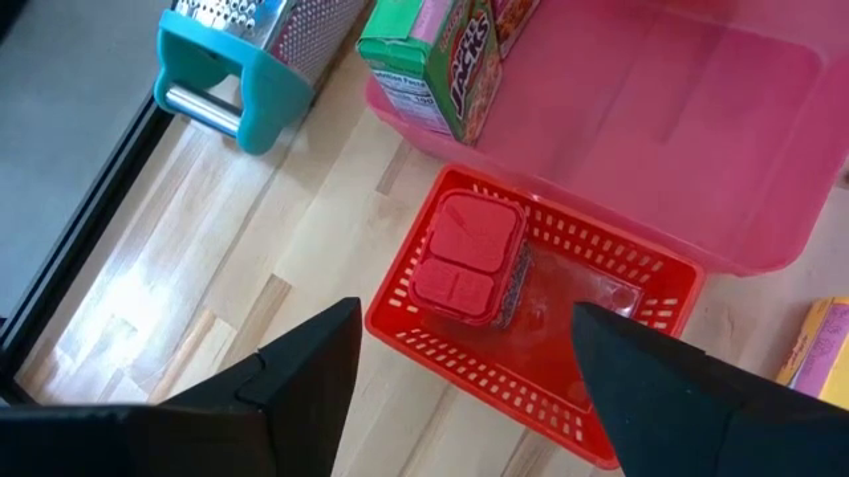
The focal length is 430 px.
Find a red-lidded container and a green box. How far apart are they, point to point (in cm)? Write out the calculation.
Red-lidded container: pixel (462, 256), depth ≈ 21.7 cm
Green box: pixel (445, 66), depth ≈ 22.8 cm
Difference across the image ≈ 10.1 cm
Depth difference = 22.8 − 21.7 = 1.1 cm
Total distance = √(difference across the image² + depth difference²) = √(10.1² + 1.1²) = 10.2 cm
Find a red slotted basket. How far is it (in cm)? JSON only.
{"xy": [531, 317], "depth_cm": 28.1}
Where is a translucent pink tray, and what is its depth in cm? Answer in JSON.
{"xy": [663, 119], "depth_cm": 29.0}
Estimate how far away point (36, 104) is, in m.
1.745
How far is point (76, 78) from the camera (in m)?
1.710
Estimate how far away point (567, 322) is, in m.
0.275
